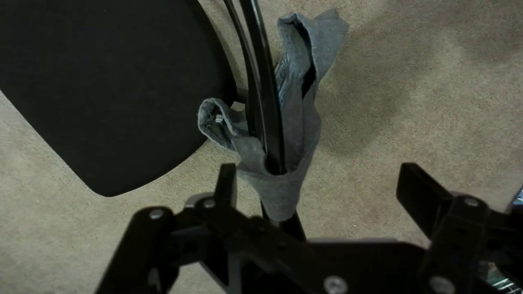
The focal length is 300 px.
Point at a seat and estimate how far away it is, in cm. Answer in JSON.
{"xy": [110, 90], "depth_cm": 57.6}
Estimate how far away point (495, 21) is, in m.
0.900
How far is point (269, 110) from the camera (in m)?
0.168
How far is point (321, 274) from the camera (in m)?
0.072
